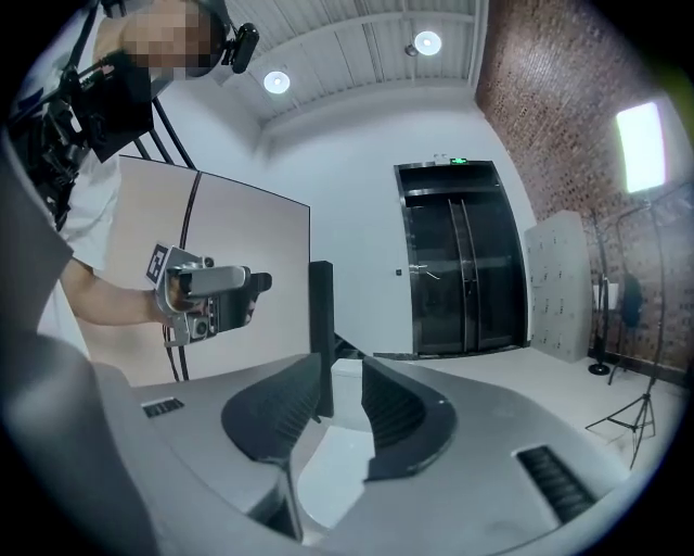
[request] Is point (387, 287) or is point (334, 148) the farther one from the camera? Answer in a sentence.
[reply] Point (334, 148), it's more distant.
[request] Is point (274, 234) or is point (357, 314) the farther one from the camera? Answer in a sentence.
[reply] Point (357, 314), it's more distant.
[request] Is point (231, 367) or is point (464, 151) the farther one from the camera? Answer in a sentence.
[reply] Point (464, 151), it's more distant.
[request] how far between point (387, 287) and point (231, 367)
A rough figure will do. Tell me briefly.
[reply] About 2.2 meters apart.
